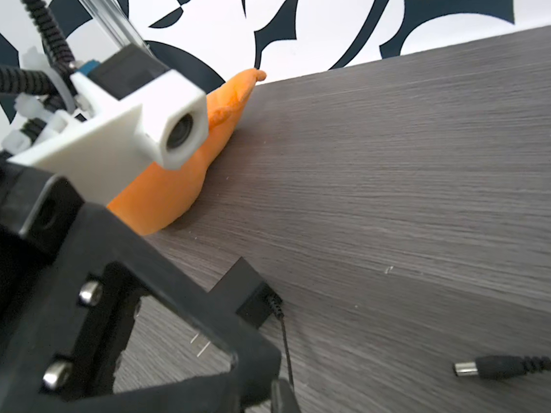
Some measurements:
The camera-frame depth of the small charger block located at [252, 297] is 21 centimetres.
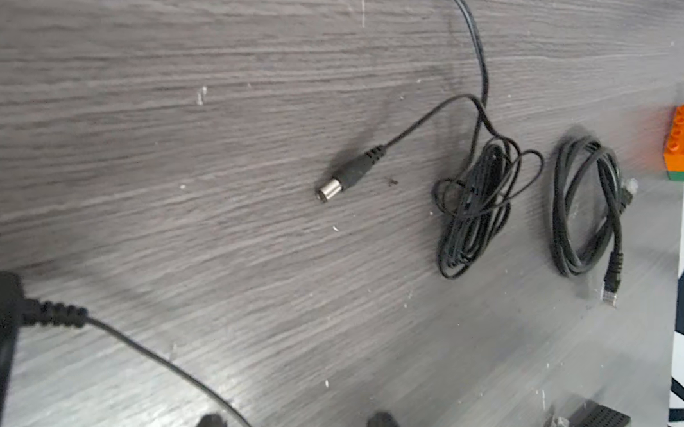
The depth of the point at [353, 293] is 20 centimetres.
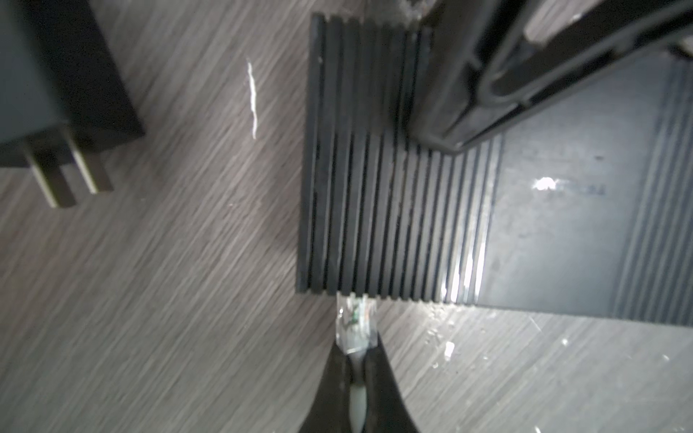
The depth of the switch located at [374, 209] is 6 centimetres.
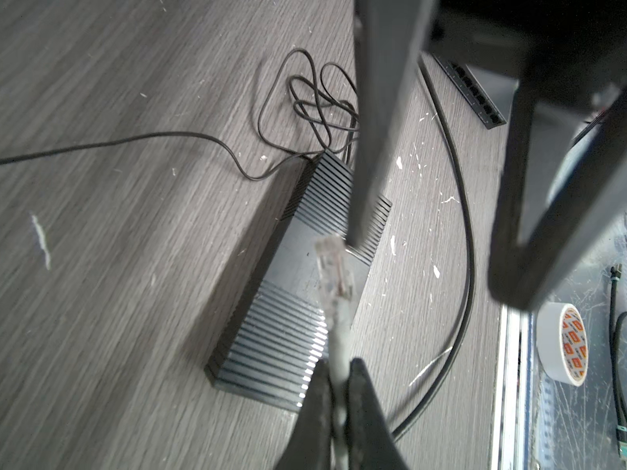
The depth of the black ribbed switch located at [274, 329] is 14 centimetres.
